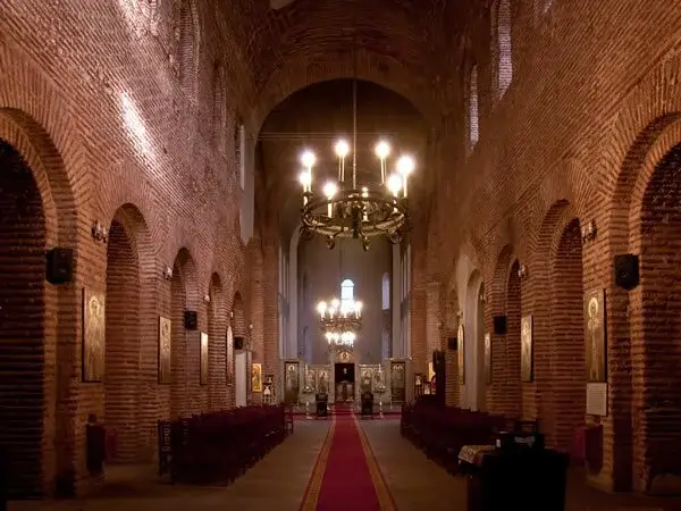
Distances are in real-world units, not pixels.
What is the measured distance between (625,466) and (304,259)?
42439 millimetres

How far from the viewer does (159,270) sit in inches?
574

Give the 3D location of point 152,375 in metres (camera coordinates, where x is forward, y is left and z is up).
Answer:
(14.46, 2.84, -1.81)

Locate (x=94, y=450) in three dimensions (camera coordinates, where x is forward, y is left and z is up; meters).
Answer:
(10.64, 2.73, -2.16)

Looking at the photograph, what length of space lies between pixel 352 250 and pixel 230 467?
1658 inches

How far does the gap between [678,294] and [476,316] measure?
462 inches

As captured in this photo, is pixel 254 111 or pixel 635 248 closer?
pixel 635 248

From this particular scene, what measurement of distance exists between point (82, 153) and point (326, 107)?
2140 cm

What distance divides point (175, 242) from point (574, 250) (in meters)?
6.50

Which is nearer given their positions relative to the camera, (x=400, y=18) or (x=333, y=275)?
(x=400, y=18)

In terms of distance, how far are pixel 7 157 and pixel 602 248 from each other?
6.48m

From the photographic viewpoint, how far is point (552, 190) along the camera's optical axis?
43.7 feet

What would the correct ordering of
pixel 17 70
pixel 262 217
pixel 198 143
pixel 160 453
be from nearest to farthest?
pixel 17 70, pixel 160 453, pixel 198 143, pixel 262 217

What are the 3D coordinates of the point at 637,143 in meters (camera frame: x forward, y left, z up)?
(9.88, -3.06, 1.15)

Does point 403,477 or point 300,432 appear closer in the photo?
point 403,477

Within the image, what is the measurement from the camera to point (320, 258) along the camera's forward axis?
53844 mm

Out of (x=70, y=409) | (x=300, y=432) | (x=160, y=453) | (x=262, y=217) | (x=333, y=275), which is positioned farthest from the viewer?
(x=333, y=275)

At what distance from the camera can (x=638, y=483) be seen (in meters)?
10.2

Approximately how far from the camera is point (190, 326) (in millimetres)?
17766

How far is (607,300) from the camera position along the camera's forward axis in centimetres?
1062

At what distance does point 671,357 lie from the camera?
32.7ft

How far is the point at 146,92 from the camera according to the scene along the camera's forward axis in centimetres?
1380

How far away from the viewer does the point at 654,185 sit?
9.95 meters
